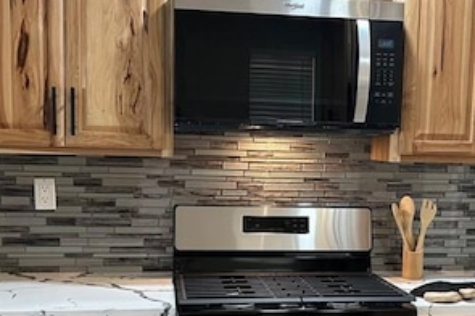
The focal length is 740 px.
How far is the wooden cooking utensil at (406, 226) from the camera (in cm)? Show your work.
Opposite edges: (406, 194), (408, 250)
Actual size ≈ 22.1 cm
Apparent size = sqrt((408 - 406)^2 + (250 - 194)^2) = 56 px
Depth = focal length * actual size / apparent size = 740 * 22.1 / 56 = 292.0 cm
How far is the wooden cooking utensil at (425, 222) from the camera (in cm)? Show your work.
Opposite edges: (430, 199), (422, 249)
Actual size ≈ 20.1 cm
Apparent size = sqrt((430 - 422)^2 + (249 - 199)^2) = 51 px
Depth = focal length * actual size / apparent size = 740 * 20.1 / 51 = 291.6 cm
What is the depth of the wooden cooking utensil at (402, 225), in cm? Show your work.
Opposite edges: (402, 197), (407, 248)
Actual size ≈ 20.3 cm
Apparent size = sqrt((407 - 402)^2 + (248 - 197)^2) = 51 px
Depth = focal length * actual size / apparent size = 740 * 20.3 / 51 = 294.5 cm
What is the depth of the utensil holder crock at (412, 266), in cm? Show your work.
Opposite edges: (406, 247), (406, 280)
Actual size ≈ 12.8 cm
Apparent size = 280 - 247 = 33 px
Depth = focal length * actual size / apparent size = 740 * 12.8 / 33 = 287.0 cm
